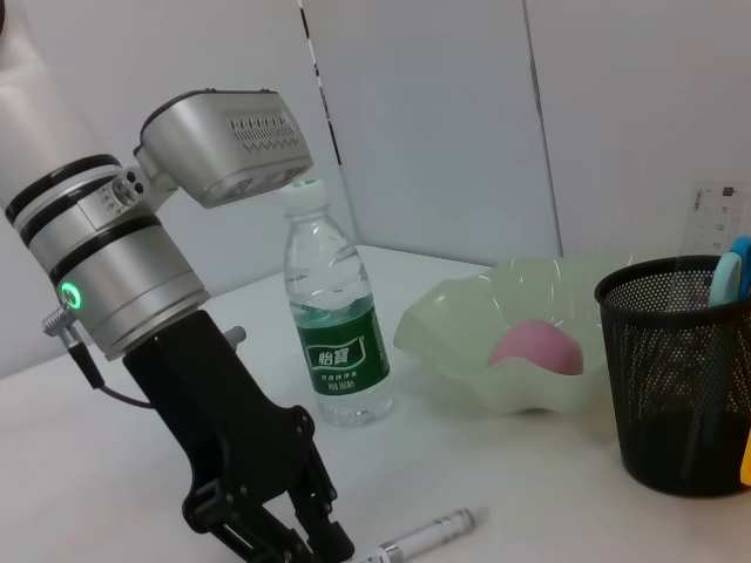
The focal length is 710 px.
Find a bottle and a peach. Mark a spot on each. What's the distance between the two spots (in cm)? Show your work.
Bottle: at (335, 340), depth: about 49.1 cm
Peach: at (534, 347), depth: about 46.8 cm
Difference across the image: about 13.3 cm
Depth difference = 49.1 - 46.8 = 2.3 cm
Distance = sqrt(difference across the image^2 + depth difference^2) = sqrt(13.3^2 + 2.3^2) = 13.5 cm
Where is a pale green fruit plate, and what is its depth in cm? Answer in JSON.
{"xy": [458, 340], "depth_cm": 57.2}
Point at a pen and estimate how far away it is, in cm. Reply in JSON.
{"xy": [428, 538], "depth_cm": 37.8}
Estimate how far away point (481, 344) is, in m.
0.57
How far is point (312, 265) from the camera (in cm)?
48.3
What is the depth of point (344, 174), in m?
1.01
